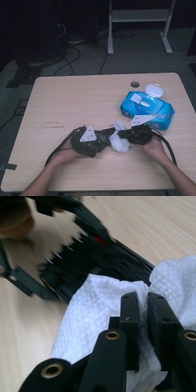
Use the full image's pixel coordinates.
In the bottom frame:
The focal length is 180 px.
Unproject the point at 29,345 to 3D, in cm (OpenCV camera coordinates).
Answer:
(-5.5, 4.2, 15.4)

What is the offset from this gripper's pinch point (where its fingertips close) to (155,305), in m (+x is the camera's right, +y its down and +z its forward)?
(0.001, -0.001, -0.031)

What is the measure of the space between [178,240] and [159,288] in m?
0.132

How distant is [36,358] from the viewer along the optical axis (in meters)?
0.146

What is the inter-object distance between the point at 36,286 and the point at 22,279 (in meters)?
0.012

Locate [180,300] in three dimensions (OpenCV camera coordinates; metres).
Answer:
(0.044, 0.003, 0.090)

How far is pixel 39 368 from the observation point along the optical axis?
0.189ft

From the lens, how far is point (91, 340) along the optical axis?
0.088 meters

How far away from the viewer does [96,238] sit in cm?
15.9

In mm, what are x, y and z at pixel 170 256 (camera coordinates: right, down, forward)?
(78, -40, 182)

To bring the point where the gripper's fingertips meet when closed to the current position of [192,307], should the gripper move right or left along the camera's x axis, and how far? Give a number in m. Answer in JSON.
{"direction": "right", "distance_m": 0.026}

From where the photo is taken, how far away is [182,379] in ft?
0.194

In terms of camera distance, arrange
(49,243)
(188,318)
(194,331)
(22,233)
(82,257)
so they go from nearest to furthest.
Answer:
(194,331)
(188,318)
(82,257)
(22,233)
(49,243)

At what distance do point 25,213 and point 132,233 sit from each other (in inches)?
4.67

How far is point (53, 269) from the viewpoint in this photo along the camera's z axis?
0.483ft

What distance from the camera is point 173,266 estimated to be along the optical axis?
0.099 meters

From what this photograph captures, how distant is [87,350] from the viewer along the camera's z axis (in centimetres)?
8.6

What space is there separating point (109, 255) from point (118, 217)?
12.6 centimetres

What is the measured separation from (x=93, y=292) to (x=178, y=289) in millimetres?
46

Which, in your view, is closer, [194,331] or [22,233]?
[194,331]

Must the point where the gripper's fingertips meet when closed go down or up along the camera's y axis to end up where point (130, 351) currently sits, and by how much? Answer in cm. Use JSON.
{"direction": "down", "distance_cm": 1.7}

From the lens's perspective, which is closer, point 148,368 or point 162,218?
point 148,368

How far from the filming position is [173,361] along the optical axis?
6.8cm

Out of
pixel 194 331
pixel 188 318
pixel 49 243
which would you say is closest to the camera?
pixel 194 331

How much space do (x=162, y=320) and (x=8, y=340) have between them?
13.9 cm

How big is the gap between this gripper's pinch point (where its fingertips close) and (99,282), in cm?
3.2

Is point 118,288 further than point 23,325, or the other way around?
point 23,325
